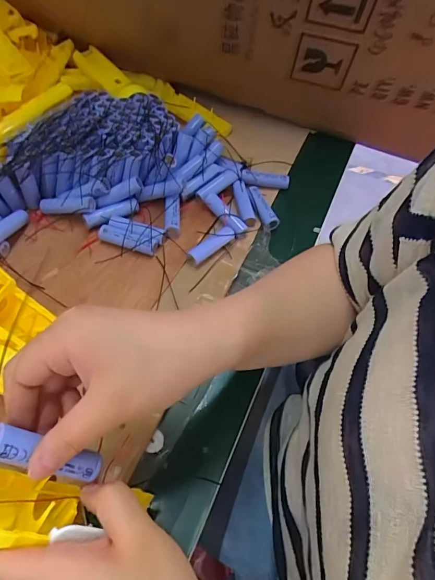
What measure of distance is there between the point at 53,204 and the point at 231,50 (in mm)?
307

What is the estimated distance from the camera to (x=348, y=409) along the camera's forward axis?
248mm

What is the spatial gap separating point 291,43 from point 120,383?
0.477 m

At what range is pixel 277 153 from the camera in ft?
2.026

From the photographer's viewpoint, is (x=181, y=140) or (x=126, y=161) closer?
(x=126, y=161)

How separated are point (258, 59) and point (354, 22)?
0.413 ft

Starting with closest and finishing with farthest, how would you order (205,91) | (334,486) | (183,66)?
(334,486), (183,66), (205,91)

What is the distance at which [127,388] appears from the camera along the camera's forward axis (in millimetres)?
217

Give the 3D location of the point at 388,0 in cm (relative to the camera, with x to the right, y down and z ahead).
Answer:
(18.3, -31.0, 43.0)

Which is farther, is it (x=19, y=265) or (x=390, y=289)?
(x=19, y=265)

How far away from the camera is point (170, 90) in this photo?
0.642m

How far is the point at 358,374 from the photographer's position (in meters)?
0.253

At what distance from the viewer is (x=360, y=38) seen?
0.469m

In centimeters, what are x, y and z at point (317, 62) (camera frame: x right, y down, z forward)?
(12.8, -28.9, 50.9)

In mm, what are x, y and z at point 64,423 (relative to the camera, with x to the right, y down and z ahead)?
(-82, 71, 214)

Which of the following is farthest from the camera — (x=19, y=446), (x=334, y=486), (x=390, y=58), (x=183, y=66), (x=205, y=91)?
(x=205, y=91)

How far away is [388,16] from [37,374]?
50.7cm

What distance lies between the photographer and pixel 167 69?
1.947ft

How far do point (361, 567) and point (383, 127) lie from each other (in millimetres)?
545

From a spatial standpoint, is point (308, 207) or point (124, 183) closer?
point (124, 183)

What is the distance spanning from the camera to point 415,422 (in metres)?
0.209

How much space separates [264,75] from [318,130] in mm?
128

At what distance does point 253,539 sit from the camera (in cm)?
41.9
